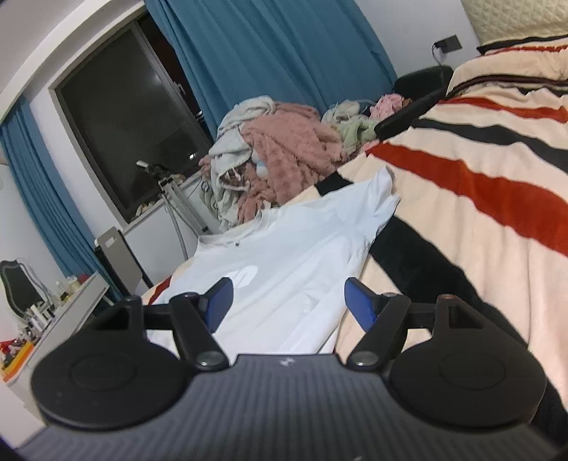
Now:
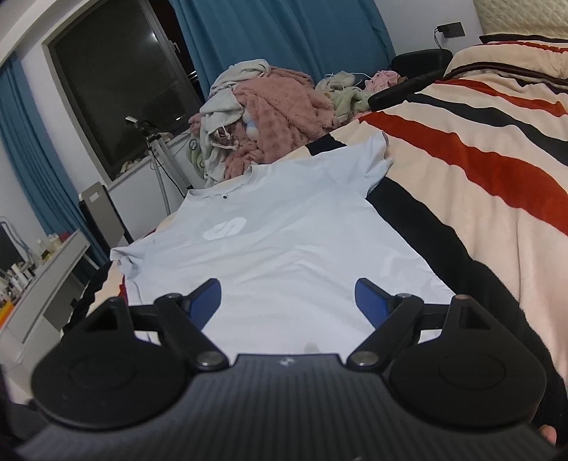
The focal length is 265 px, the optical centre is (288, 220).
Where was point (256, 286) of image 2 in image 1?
[267, 339]
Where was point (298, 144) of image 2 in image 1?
[309, 181]
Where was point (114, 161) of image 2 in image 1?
[129, 203]
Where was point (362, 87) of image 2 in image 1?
[368, 114]
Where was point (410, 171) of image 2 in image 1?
[418, 207]
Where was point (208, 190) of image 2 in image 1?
[220, 237]
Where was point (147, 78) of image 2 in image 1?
[155, 120]
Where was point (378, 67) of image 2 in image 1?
[382, 91]
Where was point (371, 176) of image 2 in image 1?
[379, 215]
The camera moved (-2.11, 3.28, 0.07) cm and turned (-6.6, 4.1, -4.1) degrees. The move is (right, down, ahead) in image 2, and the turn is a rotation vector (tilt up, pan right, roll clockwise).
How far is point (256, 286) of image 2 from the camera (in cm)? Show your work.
Same point in image 1: (267, 339)
Lens distortion: too large to triangulate
Estimated depth ~ 37.4 cm
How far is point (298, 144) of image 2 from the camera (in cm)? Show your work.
Same point in image 1: (309, 181)
Lens distortion: small
Without the rotation = (309, 181) rotated by (6.6, -4.1, 4.1) degrees = (294, 150)
Shift in y = 150 - 144 = 6 px, too small to triangulate
Estimated depth ~ 117.4 cm
